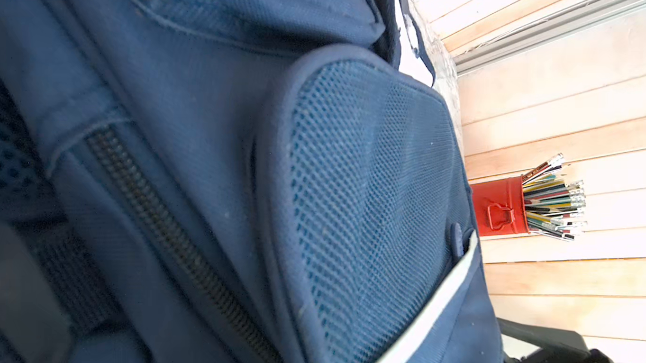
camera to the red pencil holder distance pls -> Looks like 511 millimetres.
